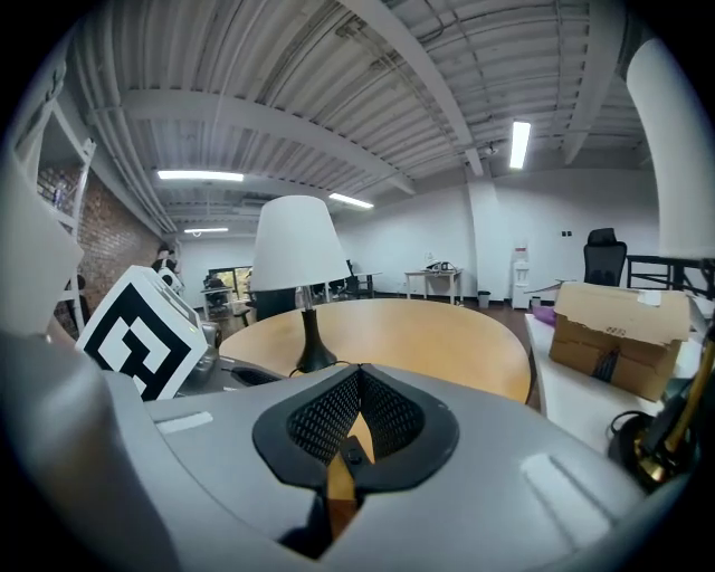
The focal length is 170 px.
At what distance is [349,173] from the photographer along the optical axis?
3.41 metres

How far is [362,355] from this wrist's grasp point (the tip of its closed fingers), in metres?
0.34

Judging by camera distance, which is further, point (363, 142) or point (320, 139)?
point (363, 142)

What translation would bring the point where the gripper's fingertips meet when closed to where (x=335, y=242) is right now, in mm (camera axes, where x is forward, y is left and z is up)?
(218, 39, 127)

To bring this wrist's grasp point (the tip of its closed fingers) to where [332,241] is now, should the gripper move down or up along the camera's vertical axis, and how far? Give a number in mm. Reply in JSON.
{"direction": "up", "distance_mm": 127}

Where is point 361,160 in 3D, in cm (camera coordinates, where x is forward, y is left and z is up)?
(253.2, -3.9, 206.9)

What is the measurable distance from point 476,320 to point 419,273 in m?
2.70

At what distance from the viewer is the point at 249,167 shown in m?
2.49

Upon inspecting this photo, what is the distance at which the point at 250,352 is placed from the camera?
0.44m

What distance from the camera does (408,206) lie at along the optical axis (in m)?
4.10

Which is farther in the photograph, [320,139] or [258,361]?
[320,139]

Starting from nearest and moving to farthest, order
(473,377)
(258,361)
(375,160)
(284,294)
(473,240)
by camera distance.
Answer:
(473,377)
(258,361)
(284,294)
(375,160)
(473,240)

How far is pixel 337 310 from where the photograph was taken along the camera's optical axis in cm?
90.7

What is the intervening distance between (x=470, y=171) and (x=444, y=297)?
9.661 ft

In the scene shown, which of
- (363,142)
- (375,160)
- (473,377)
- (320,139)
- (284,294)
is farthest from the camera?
(375,160)

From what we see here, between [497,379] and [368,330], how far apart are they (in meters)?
0.42

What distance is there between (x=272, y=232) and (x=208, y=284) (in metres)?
5.58

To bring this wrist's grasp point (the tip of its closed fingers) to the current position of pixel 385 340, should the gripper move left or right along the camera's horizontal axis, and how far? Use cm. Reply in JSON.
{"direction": "right", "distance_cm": 8.9}

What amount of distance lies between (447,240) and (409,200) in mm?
1440

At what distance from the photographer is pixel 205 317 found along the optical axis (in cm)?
337.6

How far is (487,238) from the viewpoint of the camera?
2899 millimetres

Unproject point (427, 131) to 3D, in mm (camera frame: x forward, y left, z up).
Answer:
(2037, -1082, 2375)

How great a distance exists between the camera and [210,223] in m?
3.98

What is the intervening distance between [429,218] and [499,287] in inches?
88.31

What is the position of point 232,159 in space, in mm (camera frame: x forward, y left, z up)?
(2118, 2185, 2105)

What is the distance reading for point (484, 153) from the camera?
2363 millimetres

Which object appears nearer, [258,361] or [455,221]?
[258,361]
